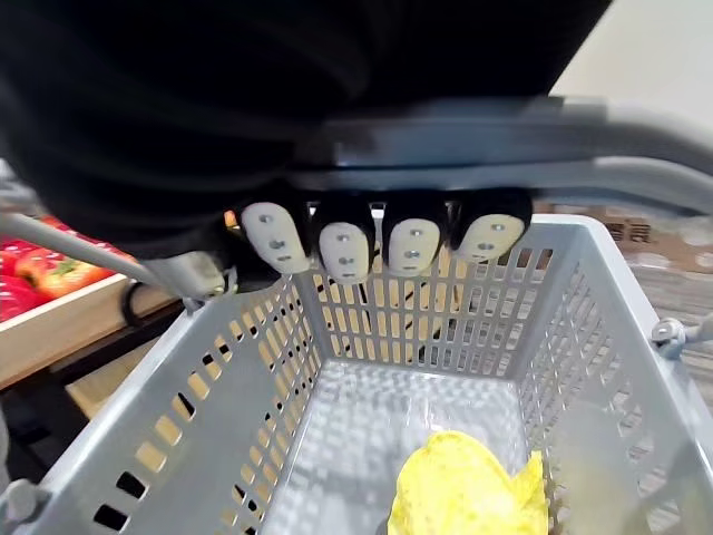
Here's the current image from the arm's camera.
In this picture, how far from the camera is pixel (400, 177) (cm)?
7.4 cm.
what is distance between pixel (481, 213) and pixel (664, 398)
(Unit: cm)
13.1 cm.
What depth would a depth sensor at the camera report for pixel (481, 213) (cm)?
7.5 cm.
